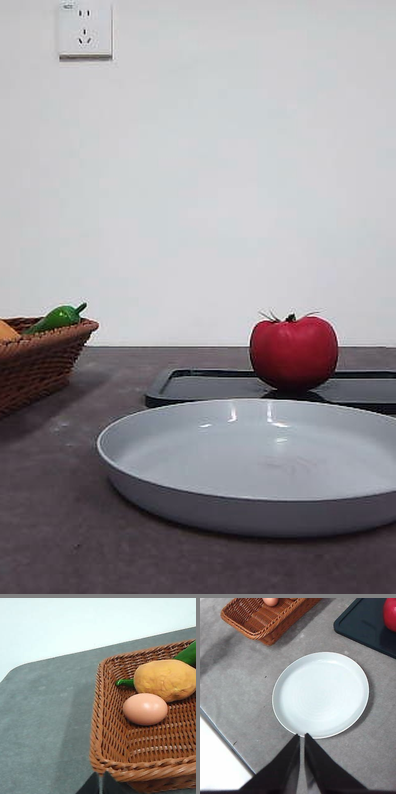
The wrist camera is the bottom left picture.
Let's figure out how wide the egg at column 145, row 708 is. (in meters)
0.059m
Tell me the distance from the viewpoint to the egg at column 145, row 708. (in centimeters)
30.0cm
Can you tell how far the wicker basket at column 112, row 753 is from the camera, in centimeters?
25.0cm
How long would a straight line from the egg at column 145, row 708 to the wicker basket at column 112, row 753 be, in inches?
3.3in
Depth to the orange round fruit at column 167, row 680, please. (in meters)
0.321m
